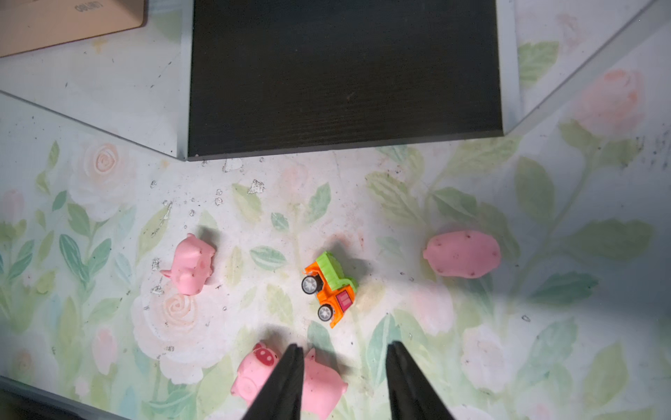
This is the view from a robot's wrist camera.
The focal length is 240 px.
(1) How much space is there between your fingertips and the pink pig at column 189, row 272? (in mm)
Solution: Estimated at 167 mm.
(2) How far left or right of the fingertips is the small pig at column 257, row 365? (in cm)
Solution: Just about 6 cm to the left.
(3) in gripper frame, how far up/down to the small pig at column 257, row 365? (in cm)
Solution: Move 9 cm down.
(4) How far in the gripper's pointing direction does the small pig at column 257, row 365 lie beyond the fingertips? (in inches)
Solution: 2 in from the fingertips.
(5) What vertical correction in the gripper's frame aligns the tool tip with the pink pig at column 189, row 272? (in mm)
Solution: You'd move 42 mm down.
